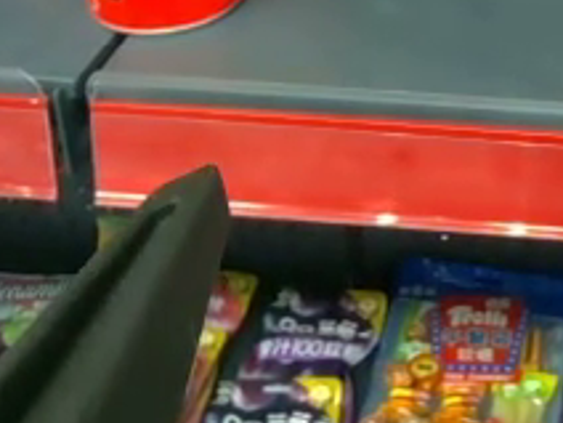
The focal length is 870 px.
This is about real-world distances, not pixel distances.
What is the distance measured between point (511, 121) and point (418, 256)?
45.9cm

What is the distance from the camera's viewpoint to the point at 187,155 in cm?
34.5

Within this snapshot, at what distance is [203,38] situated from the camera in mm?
376

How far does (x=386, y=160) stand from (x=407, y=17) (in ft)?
0.27

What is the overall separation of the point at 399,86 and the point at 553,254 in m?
0.45

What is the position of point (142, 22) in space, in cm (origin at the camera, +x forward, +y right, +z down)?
(38.3, -5.3, -7.6)

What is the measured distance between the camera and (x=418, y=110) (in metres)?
0.32

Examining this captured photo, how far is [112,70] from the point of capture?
1.202ft

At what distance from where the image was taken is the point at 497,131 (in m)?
0.30

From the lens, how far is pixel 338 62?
1.141 feet

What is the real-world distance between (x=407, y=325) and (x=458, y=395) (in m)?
0.08

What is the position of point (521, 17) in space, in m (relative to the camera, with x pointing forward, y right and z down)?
(0.359, 0.101, -0.082)

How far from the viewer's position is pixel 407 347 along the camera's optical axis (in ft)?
2.28

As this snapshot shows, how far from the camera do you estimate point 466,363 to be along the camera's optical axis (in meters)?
0.67

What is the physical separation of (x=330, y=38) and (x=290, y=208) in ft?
0.25

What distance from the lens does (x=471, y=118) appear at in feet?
1.02

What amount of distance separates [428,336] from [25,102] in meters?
0.42

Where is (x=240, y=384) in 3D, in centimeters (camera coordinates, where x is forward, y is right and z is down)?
(73.3, -2.9, 14.0)
